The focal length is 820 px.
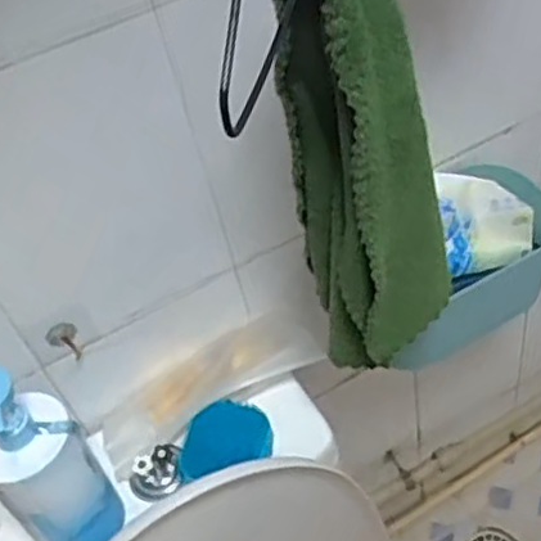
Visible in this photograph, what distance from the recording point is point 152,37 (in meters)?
0.622

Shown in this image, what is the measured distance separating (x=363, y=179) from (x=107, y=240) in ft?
1.188

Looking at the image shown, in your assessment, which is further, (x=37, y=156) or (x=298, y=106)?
(x=37, y=156)

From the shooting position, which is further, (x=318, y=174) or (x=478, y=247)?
(x=478, y=247)

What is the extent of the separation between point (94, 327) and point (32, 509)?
19.6 cm

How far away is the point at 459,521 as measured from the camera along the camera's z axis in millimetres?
1560

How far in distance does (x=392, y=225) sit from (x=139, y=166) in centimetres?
27.4

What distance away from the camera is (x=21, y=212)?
0.749m

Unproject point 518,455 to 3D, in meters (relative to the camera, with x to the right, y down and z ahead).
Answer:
(0.486, 0.363, 1.590)

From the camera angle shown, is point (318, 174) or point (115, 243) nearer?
point (318, 174)

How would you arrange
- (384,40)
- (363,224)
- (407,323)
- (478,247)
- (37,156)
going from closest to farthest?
1. (384,40)
2. (363,224)
3. (407,323)
4. (37,156)
5. (478,247)

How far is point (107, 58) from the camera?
0.634 m

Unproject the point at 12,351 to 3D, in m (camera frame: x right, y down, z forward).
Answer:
(-0.229, 0.072, 0.770)

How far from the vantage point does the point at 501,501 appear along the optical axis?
5.132 feet

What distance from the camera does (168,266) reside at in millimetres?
819

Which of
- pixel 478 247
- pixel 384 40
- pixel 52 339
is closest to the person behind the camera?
pixel 384 40

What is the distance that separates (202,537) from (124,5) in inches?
23.25

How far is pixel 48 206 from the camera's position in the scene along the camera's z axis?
29.57 inches

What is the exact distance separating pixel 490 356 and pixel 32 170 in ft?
3.176

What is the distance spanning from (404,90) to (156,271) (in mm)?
385

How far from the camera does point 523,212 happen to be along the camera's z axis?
2.885 feet

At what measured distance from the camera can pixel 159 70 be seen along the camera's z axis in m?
0.650

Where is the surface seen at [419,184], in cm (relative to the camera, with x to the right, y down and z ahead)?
(10.5, -6.1, 57.1)
